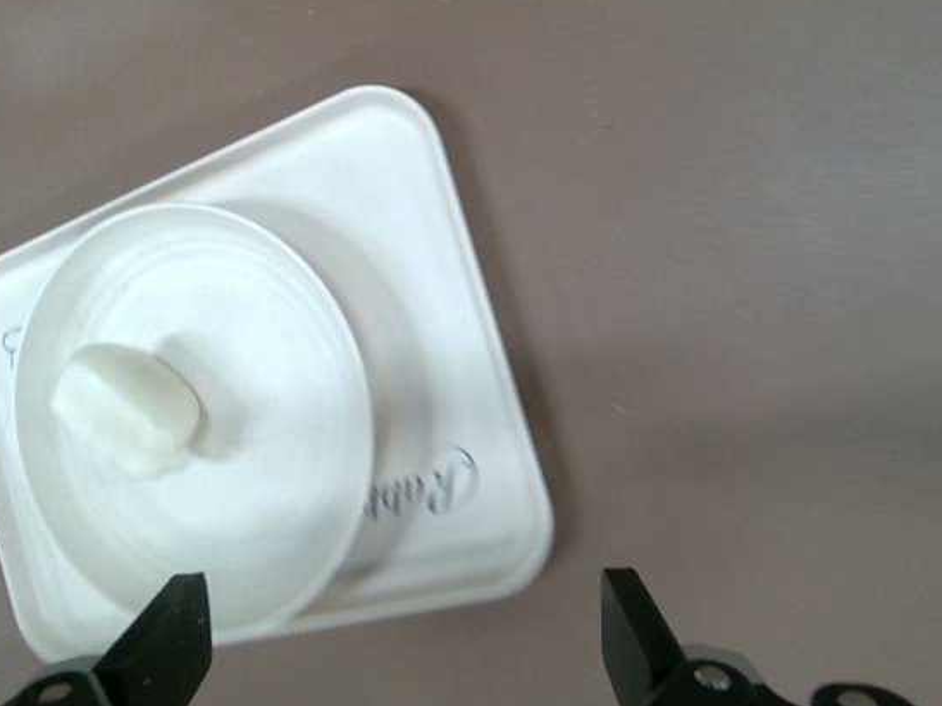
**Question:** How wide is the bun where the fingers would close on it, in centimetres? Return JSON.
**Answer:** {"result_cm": 6.2}

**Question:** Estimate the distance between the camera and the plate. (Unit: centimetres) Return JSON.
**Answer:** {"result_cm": 31.6}

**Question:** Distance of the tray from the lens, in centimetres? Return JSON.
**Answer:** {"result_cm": 27.9}

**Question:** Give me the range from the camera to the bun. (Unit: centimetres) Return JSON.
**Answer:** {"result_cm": 28.3}

